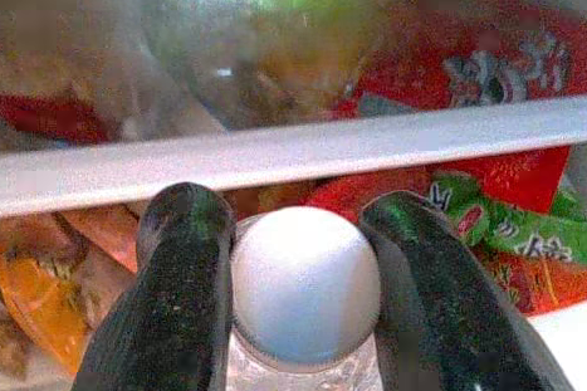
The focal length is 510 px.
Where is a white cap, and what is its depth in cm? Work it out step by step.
Position in the image: (306, 278)
Edge pixels: (305, 208), (305, 365)
Size in the image = 365 - 208 = 157 px
Real size ~ 2.7 cm
Distance = focal length * real size / size in the image = 510 * 2.7 / 157 = 8.8 cm
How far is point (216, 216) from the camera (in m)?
0.091
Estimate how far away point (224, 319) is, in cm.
7.3
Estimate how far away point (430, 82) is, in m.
0.438
